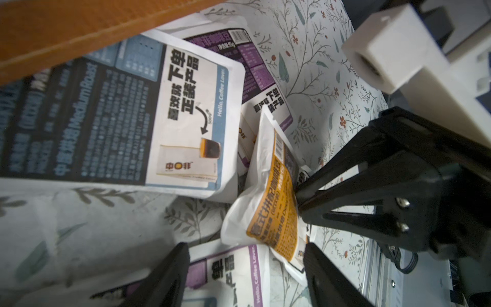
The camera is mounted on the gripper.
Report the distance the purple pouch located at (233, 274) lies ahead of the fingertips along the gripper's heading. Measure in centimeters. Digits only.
0.8
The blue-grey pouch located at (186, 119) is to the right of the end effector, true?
no
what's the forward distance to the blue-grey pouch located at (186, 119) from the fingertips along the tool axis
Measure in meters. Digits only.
0.035
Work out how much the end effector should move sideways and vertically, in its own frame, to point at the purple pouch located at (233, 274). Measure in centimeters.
0.8 left, 3.4 down
